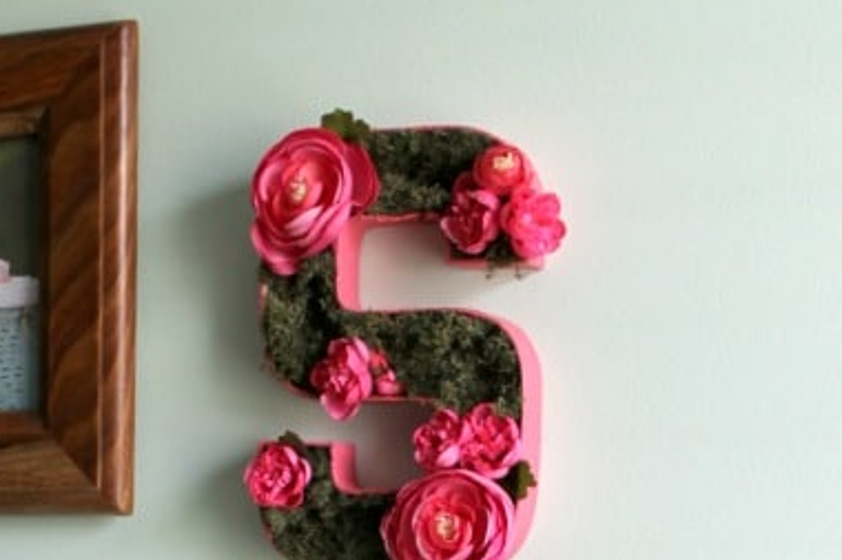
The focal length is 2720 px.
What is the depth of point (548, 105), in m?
1.353
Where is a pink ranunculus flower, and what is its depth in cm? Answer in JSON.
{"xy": [306, 195], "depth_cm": 135.3}
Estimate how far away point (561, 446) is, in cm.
136.3
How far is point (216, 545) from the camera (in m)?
1.455
